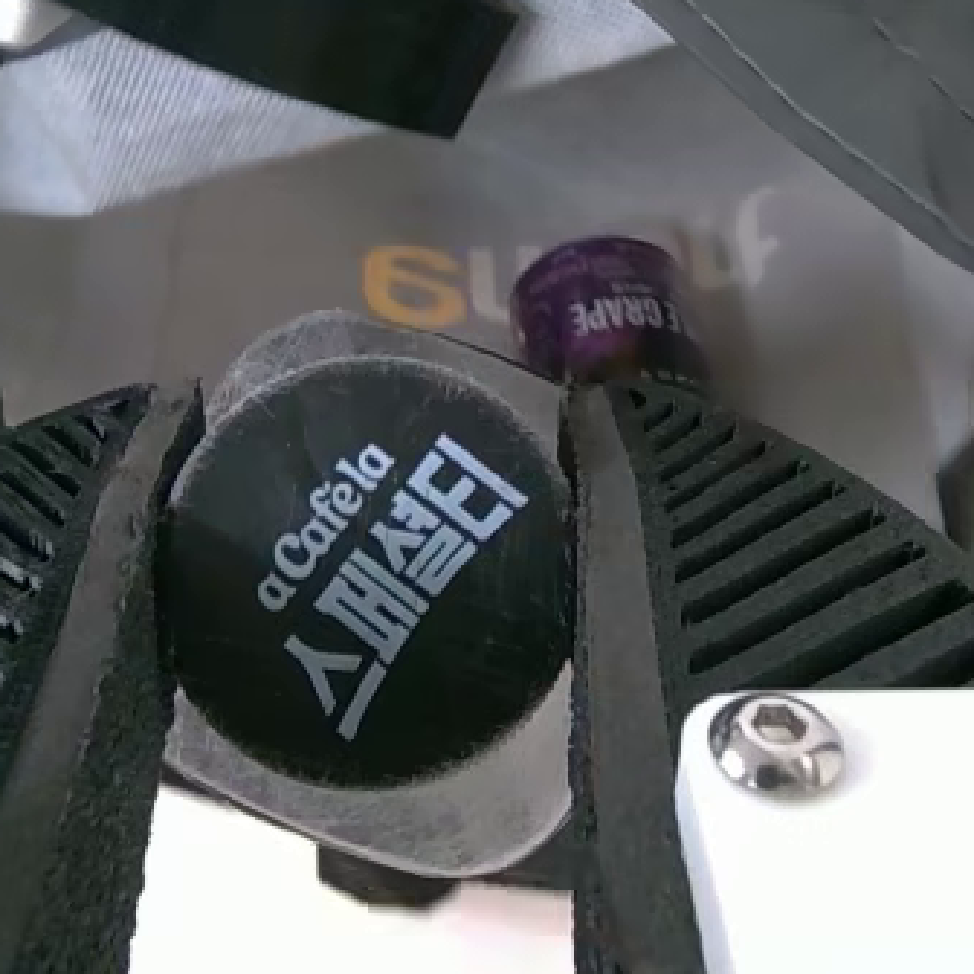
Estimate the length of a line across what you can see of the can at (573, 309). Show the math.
Actual size ≈ 5.0 cm
Endpoints: (511, 311), (679, 306)
Size in the image = sqrt((679 - 511)^2 + (311 - 306)^2) = 168 px
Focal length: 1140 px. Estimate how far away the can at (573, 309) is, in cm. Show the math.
Distance from the camera = focal length * actual size / size in the image = 1140 * 5.0 / 168 = 33.9 cm
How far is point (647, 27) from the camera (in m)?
0.18
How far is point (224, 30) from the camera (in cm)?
15.0
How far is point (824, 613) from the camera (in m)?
0.08
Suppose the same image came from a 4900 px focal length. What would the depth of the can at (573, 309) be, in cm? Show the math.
Distance from the camera = focal length * actual size / size in the image = 4900 * 5.0 / 168 = 145.8 cm
